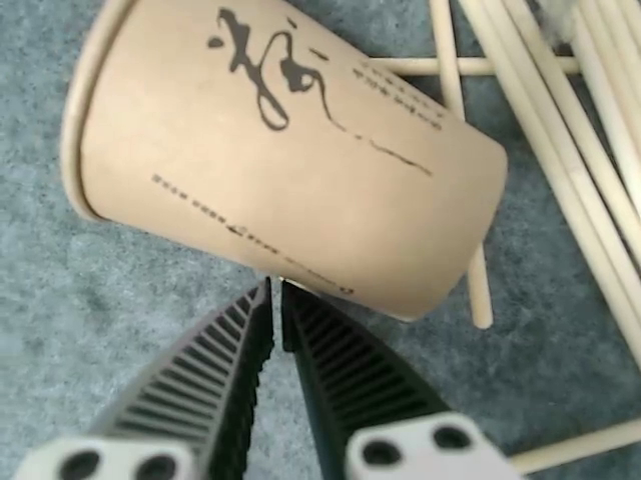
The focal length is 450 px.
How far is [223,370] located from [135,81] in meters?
0.06

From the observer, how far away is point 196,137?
90 mm

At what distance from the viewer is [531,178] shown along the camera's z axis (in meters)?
0.14

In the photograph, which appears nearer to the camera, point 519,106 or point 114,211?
point 114,211

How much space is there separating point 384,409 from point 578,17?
0.416 feet

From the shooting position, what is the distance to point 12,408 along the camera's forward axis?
0.505 ft

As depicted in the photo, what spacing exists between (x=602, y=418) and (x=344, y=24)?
0.481ft

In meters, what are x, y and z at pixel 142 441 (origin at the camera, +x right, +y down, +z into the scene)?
(-0.029, 0.032, 0.074)

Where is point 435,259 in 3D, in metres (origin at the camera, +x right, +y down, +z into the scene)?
(0.025, 0.004, 0.099)

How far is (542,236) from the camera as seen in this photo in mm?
139

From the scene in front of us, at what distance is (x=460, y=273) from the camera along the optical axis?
10.2 centimetres

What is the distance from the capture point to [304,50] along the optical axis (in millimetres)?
93

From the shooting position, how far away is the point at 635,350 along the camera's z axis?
136 millimetres

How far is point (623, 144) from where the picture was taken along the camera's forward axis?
13.1cm

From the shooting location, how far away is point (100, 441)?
7.3 centimetres

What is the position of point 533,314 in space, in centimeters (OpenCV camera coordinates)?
(6.6, 2.2, 14.0)

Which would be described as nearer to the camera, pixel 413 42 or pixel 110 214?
pixel 110 214

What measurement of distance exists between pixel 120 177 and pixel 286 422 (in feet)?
0.31

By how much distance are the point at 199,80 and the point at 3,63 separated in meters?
0.11

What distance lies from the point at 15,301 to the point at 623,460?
0.667ft

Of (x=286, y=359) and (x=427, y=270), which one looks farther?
(x=286, y=359)
